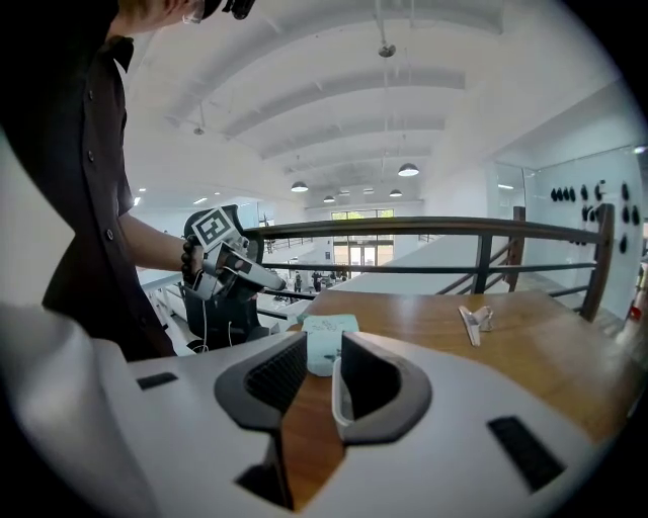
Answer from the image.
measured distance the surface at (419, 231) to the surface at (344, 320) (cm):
49.9
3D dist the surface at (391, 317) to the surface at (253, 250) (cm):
65.2
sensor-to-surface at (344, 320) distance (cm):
38.4
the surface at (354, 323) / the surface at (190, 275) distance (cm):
37.8
